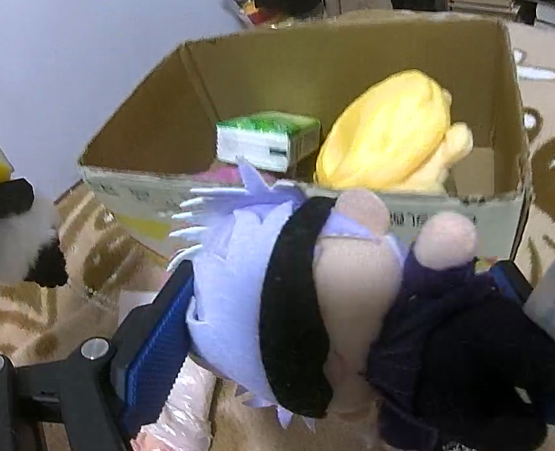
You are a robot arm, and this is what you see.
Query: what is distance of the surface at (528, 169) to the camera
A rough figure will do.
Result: About 126 mm.
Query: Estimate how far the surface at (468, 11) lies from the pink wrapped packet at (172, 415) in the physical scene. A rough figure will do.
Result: Roughly 1143 mm in a straight line.
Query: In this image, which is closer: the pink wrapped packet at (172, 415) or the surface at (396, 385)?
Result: The surface at (396, 385) is the nearer one.
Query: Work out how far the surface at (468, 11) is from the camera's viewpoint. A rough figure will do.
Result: The camera is 903 mm from the surface at (468, 11).
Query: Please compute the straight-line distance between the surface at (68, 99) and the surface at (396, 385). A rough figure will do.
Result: Just about 1160 mm.
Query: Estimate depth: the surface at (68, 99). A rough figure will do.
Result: Roughly 986 mm.
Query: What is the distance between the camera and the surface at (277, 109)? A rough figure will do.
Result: Roughly 315 mm.
